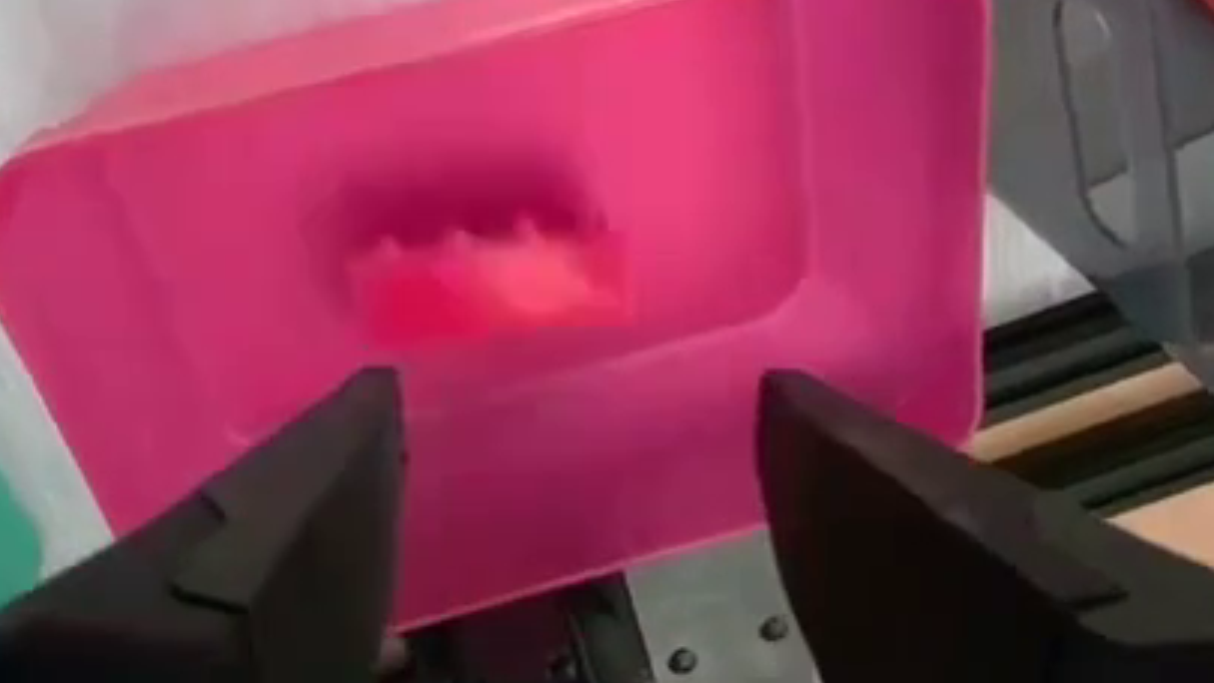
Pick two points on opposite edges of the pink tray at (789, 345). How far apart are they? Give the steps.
Real size ≈ 18.7 cm
Opposite edges: (53, 413), (984, 157)
Size in pixels = √((984 − 53)² + (413 − 157)²) = 966 px
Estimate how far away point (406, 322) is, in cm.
23.1
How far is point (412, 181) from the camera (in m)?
0.245
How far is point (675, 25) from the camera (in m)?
0.238
